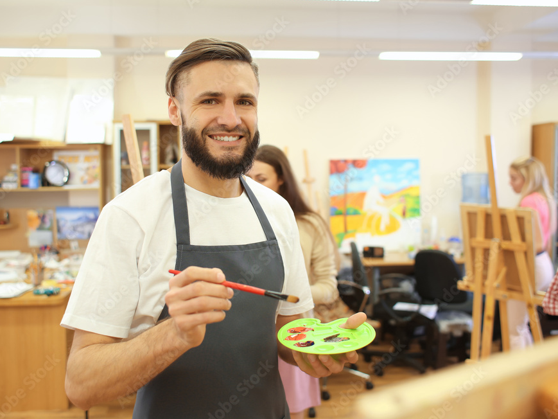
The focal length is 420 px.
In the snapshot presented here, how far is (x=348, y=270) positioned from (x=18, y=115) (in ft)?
15.3

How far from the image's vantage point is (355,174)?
234 inches

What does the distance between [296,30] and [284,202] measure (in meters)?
5.05

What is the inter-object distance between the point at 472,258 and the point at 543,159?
3.50 metres

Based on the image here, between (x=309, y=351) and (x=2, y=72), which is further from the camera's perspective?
(x=2, y=72)

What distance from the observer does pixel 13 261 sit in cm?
476

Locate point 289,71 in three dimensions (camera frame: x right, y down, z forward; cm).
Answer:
(15, -198, 591)

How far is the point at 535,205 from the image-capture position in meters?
3.68

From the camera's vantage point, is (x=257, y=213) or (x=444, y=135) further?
(x=444, y=135)

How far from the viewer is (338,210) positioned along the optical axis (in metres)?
5.89

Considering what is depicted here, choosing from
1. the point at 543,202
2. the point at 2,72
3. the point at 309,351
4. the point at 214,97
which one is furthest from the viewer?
the point at 2,72

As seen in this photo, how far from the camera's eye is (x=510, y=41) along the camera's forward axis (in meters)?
5.94

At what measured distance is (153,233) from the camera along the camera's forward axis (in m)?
1.18

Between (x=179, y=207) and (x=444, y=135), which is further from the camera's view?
(x=444, y=135)

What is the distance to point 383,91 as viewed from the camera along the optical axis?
6.04m

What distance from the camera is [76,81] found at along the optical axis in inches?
221

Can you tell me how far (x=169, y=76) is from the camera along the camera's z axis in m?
1.33

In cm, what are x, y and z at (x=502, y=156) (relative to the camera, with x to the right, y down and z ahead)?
(327, -77, 599)

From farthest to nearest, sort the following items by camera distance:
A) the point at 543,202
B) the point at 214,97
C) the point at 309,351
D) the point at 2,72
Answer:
the point at 2,72
the point at 543,202
the point at 214,97
the point at 309,351

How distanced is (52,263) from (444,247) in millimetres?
4797

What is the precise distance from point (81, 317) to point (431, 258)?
3526 millimetres

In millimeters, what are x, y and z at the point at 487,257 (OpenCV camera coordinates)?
(1576, 361, 3121)

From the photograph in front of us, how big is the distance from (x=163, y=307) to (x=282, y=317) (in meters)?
0.47
